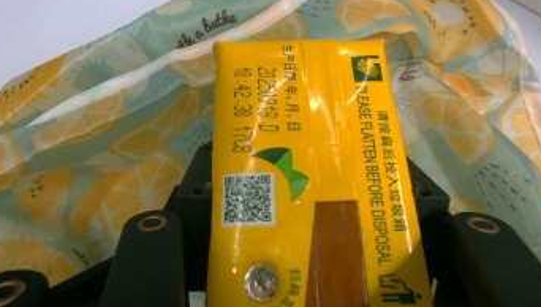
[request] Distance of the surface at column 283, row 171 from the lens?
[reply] 7.3 centimetres or so.
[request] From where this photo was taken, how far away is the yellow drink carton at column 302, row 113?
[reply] Somewhere near 7.9 centimetres.
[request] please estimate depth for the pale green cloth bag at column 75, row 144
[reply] Somewhere near 11.9 centimetres.
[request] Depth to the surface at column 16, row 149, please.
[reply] 11.4 centimetres, roughly.
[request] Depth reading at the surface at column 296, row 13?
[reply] 13.1 centimetres or so.
